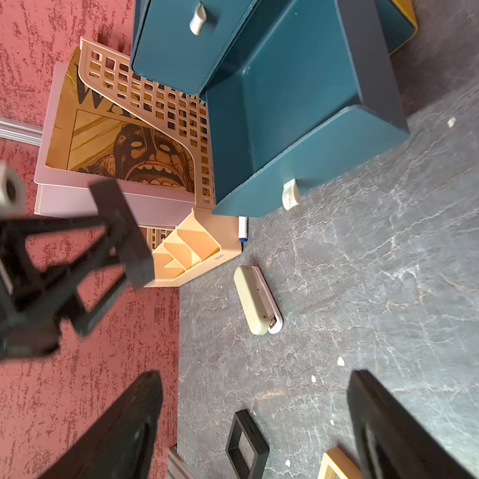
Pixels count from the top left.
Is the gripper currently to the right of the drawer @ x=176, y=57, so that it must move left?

yes

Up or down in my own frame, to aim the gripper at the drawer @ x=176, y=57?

up

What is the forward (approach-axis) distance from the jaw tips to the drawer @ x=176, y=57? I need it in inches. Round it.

10 inches

